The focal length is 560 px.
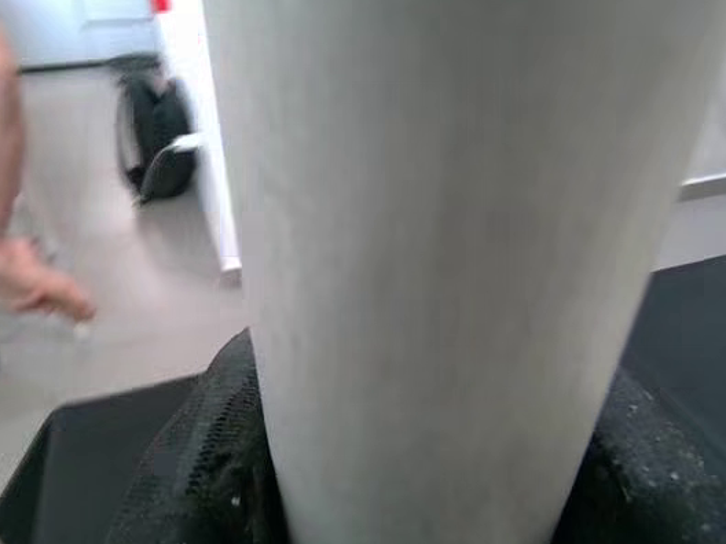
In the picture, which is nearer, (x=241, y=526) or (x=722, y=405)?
(x=241, y=526)

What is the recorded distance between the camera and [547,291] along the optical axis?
0.053 m

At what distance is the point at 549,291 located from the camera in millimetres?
53

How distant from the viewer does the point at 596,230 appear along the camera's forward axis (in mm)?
51

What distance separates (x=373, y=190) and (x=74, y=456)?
10.42 inches

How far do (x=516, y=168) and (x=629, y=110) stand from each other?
1.0cm

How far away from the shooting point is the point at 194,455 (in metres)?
0.060

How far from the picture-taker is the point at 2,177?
99.3 centimetres

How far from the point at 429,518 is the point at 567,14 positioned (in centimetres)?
4.7

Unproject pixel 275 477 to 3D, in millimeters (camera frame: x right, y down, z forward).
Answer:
(-10, 24, 64)

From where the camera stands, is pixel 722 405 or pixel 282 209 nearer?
pixel 282 209

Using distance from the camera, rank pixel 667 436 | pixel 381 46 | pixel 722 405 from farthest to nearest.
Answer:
pixel 722 405
pixel 667 436
pixel 381 46

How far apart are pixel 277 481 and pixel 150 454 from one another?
0.015 metres

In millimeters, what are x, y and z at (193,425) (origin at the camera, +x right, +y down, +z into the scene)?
(-20, 18, 64)

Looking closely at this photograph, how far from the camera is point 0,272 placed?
1050mm

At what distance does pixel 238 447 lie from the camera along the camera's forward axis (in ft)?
0.203

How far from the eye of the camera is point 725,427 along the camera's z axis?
28.9 centimetres

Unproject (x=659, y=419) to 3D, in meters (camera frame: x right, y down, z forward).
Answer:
(0.035, 0.017, 0.065)

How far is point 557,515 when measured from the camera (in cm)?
6.3

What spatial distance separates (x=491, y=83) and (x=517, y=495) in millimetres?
40

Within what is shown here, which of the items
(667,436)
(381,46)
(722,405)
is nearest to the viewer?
(381,46)
